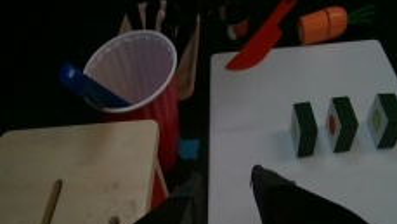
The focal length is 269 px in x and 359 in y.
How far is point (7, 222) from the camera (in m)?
0.193
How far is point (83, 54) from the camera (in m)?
0.478
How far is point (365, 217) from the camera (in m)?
0.267
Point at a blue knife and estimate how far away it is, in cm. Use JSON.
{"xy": [78, 83], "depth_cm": 19.6}
